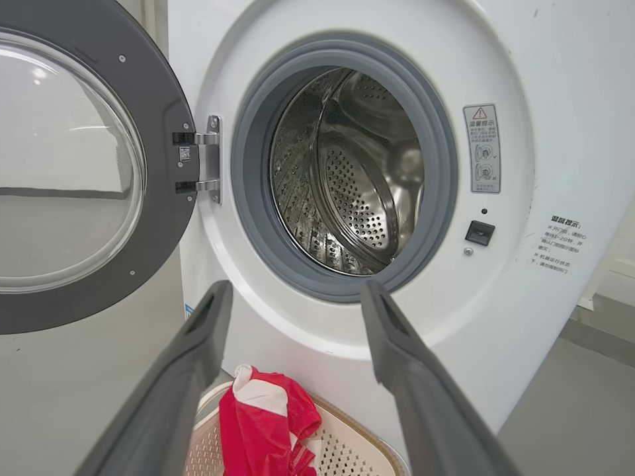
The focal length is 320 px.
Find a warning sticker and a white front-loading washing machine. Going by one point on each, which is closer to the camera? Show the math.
Warning sticker: pixel (481, 119), depth ~ 30.3 cm
White front-loading washing machine: pixel (399, 143), depth ~ 70.0 cm
Comparison: 30.3 < 70.0
Closer: warning sticker
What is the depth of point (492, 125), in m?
0.30
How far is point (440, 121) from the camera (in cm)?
32.5
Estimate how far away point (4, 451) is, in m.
0.55
